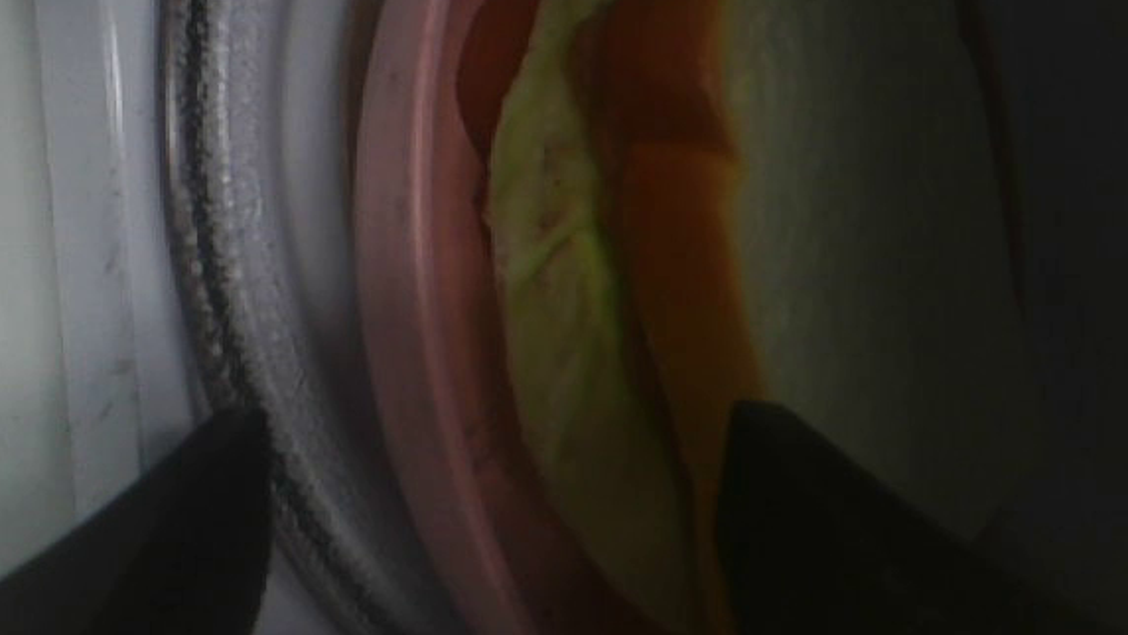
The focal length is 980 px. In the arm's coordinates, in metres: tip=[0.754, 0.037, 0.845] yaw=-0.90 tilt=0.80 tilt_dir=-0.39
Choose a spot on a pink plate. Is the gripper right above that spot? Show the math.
Pink plate: at (409, 281)
Going straight down, the gripper lands at: (434, 461)
Offset right in the image ≈ -0.003 m
Offset up in the image ≈ 0.024 m
Image right, in the arm's axes = (cos(yaw), sin(yaw)) = (cos(-0.90), sin(-0.90)) = (0.622, -0.783)
Image up, in the arm's axes = (-sin(yaw), cos(yaw)) = (0.783, 0.622)
Move = offset right × image right + offset up × image up = -0.003 × (0.622, -0.783) + 0.024 × (0.783, 0.622) = (0.017, 0.017) m
New position = tip + move = (0.754, 0.037) + (0.017, 0.017) = (0.771, 0.054) m
Length of the move = √(0.017² + 0.017²) = 0.024 m
Lined up (within 0.02 m)? 0.024 ≥ 0.02, so no
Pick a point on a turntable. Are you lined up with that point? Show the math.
Turntable: at (243, 180)
Going straight down, the gripper lands at: (434, 461)
Offset right in the image ≈ -0.009 m
Offset up in the image ≈ 0.037 m
Image right, in the arm's axes = (cos(yaw), sin(yaw)) = (cos(-0.90), sin(-0.90)) = (0.622, -0.783)
Image up, in the arm's axes = (-sin(yaw), cos(yaw)) = (0.783, 0.622)
Move = offset right × image right + offset up × image up = -0.009 × (0.622, -0.783) + 0.037 × (0.783, 0.622) = (0.023, 0.030) m
New position = tip + move = (0.754, 0.037) + (0.023, 0.030) = (0.777, 0.067) m
Length of the move = √(0.023² + 0.030²) = 0.038 m
Lined up (within 0.02 m)? 0.038 ≥ 0.02, so no
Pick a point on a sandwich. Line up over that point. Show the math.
Sandwich: at (813, 180)
Going straight down, the gripper lands at: (434, 461)
Offset right in the image ≈ 0.067 m
Offset up in the image ≈ 0.038 m
Image right, in the arm's axes = (cos(yaw), sin(yaw)) = (cos(-0.90), sin(-0.90)) = (0.622, -0.783)
Image up, in the arm's axes = (-sin(yaw), cos(yaw)) = (0.783, 0.622)
Move = offset right × image right + offset up × image up = 0.067 × (0.622, -0.783) + 0.038 × (0.783, 0.622) = (0.071, -0.029) m
New position = tip + move = (0.754, 0.037) + (0.071, -0.029) = (0.825, 0.008) m
Length of the move = √(0.071² + (-0.029)²) = 0.077 m
Already lined up (within 0.02 m)? 0.077 ≥ 0.02, so no
